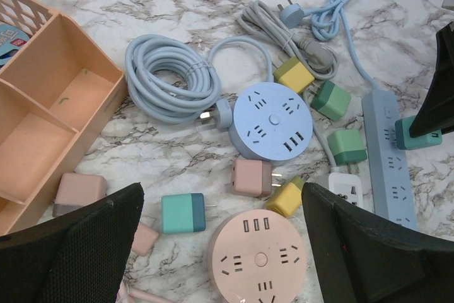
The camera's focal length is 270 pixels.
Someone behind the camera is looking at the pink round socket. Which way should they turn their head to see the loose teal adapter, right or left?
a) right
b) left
b
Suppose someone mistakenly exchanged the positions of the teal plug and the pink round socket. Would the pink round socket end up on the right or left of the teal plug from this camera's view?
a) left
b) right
b
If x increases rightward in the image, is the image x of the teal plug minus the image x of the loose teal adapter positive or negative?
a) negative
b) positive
b
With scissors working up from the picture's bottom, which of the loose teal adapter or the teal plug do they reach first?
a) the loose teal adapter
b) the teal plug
a
